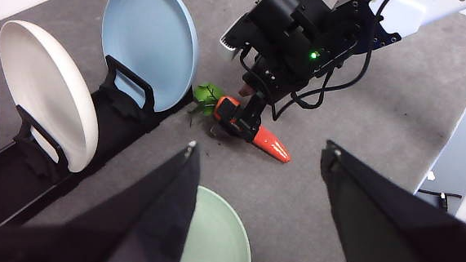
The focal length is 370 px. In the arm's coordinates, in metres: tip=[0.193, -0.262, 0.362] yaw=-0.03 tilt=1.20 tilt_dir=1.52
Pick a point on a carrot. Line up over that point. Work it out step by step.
Carrot: pixel (269, 143)
Where the gripper would land: below the picture
Error right in the picture: about 0.029 m
Error up in the picture: about 0.268 m
Picture right, in the arm's axes = (cos(yaw), sin(yaw)) = (cos(-0.03), sin(-0.03)) = (1.000, -0.030)
Picture up, in the arm's axes = (-sin(yaw), cos(yaw)) = (0.030, 1.000)
Move = error right * picture right + error up * picture up = 0.029 * (1.000, -0.030) + 0.268 * (0.030, 1.000) = (0.037, 0.267) m
Target = tip + move = (0.193, -0.262) + (0.037, 0.267) = (0.230, 0.005) m
Distance to move = sqrt(0.037^2 + 0.267^2) = 0.270 m
Lined up already (within 0.02 m)? 0.270 >= 0.02, so no
